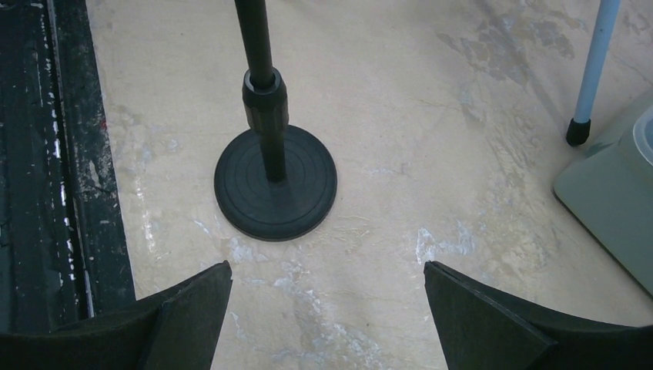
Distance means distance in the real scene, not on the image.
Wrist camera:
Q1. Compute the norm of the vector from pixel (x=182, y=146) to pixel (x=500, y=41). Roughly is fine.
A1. Approx. 0.38 m

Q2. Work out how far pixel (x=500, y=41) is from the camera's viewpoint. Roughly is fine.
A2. Approx. 0.40 m

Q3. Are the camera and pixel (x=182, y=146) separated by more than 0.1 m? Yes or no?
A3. Yes

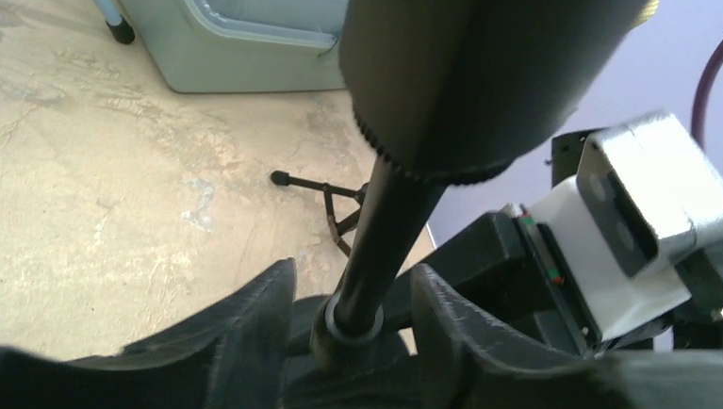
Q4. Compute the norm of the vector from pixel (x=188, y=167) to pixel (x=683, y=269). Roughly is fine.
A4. Approx. 0.40 m

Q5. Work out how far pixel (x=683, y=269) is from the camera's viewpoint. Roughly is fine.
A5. Approx. 0.12 m

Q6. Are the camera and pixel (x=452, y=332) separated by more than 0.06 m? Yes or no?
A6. Yes

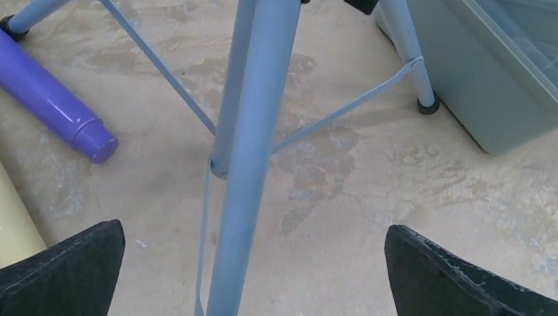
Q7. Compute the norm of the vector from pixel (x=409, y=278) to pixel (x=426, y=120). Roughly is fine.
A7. Approx. 0.33 m

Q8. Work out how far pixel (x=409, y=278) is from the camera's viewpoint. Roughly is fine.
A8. Approx. 0.12 m

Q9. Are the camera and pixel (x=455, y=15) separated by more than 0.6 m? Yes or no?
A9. No

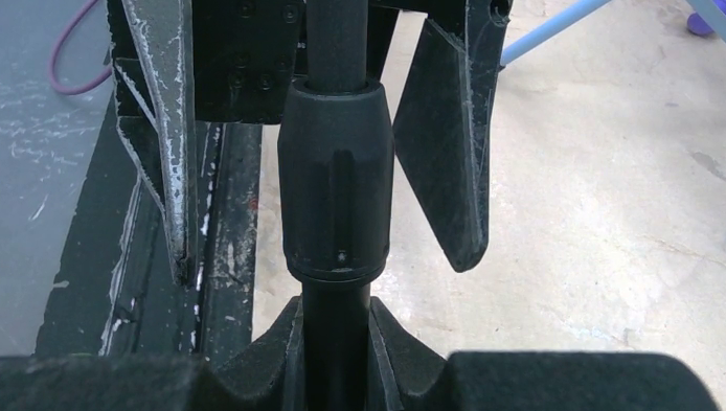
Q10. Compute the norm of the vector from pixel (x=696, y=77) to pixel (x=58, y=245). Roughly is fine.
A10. Approx. 0.58 m

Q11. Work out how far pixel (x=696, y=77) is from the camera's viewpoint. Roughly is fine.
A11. Approx. 0.43 m

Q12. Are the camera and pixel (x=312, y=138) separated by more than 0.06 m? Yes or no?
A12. Yes

